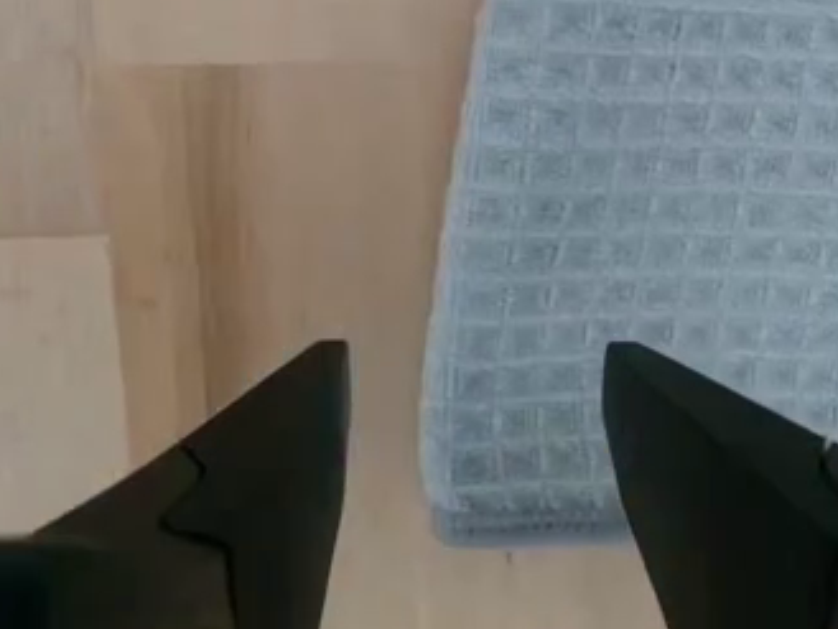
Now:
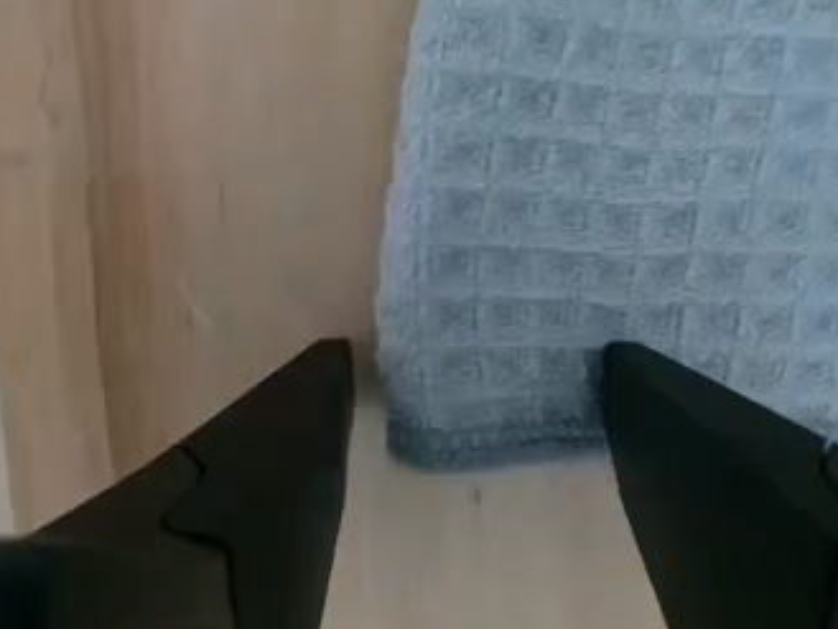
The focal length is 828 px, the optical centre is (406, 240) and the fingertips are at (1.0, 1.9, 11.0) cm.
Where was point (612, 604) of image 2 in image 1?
out of view
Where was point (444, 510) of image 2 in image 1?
[480, 576]
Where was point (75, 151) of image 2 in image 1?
[191, 295]
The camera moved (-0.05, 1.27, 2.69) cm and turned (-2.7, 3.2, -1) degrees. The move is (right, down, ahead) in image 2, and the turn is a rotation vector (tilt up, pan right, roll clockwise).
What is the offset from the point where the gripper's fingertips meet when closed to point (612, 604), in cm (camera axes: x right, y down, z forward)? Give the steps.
Same point in image 1: out of view, so can't triangulate
Estimated depth ≈ 11.8 cm
Right of the camera = (x - centre x) * depth / focal length = (612 - 406) * 11.8 / 828 = 2.9 cm
Down from the camera = (y - centre y) * depth / focal length = (604 - 240) * 11.8 / 828 = 5.2 cm
From the fingertips = (right, down, depth) - fingertips = (2.9, 5.2, 11.8) - (1.0, 1.9, 11.0) = (1.9, 3.3, 0.8) cm
Between the fingers? no
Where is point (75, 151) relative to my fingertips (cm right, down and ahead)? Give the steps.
Same point in image 1: (191, 295)
Lens distortion: small
With the camera's turn undone = (191, 295) rotated by (2.7, -3.2, 1) degrees = (141, 252)
Parallax in y = 252 - 151 = 101 px
Pixels from centre = 252 - 240 = 12 px
Depth = (focal length * move down - pixels from centre * move ahead) / parallax = (828 * 1.27 - 12 * 2.69) / 101 = (1051.56 - 32.28) / 101 = 1019.28 / 101 = 10.1 cm
Right of the camera = (x - centre x) * depth / focal length = (75 - 406) * 10.1 / 828 = -4.0 cm
Down from the camera = (y - centre y) * depth / focal length = (151 - 240) * 10.1 / 828 = -1.1 cm
From the fingertips = (right, down, depth) - fingertips = (-4.0, -1.1, 10.1) - (1.0, 1.9, 11.0) = (-5.0, -3.0, -0.9) cm
Between the fingers? no
